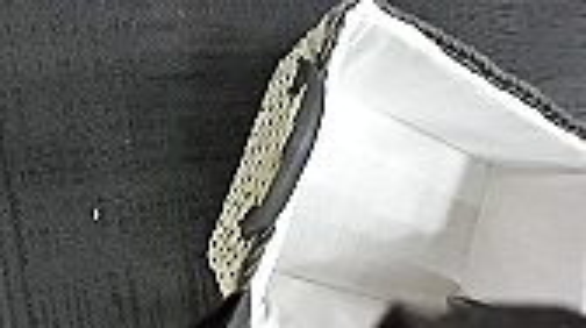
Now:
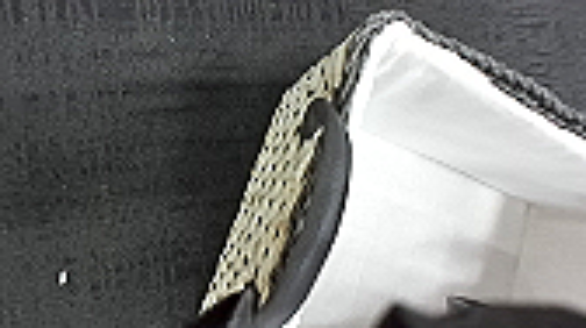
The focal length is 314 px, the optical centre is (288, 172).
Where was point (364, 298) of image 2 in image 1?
[345, 239]
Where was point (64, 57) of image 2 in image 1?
[90, 29]
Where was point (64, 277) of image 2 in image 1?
[97, 213]
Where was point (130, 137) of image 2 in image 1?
[148, 98]
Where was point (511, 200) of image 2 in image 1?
[475, 160]
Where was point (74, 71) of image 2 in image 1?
[99, 41]
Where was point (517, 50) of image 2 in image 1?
[487, 29]
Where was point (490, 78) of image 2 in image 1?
[441, 47]
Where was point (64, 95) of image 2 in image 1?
[91, 61]
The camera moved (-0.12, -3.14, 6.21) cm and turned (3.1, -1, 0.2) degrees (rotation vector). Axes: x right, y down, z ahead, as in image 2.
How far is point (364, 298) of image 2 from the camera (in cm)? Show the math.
Same point in image 1: (345, 239)
Lens distortion: small
Corrected for the turn = (345, 239) rotated by (-3.1, 1, -0.2) degrees = (352, 257)
Shift in y = 257 - 298 = -41 px
Pixels from centre = 257 - 172 = 85 px
Depth = (focal length * move down - pixels from centre * move ahead) / shift = (314 * (-3.14) - 85 * 6.21) / (-41) = (-985.96 - 527.85) / (-41) = -1513.81 / (-41) = 36.9 cm
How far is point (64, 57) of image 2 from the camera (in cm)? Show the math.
Same point in image 1: (90, 29)
Lens distortion: small
Corrected for the turn = (90, 29) rotated by (-3.1, 1, -0.2) degrees = (101, 51)
Shift in x = 101 - 64 = 37 px
Pixels from centre = 101 - 288 = -187 px
Depth = (focal length * move right - pixels from centre * move ahead) / shift = (314 * (-0.12) - (-187) * 6.21) / 37 = (-37.68 - (-1161.27)) / 37 = 1123.59 / 37 = 30.4 cm
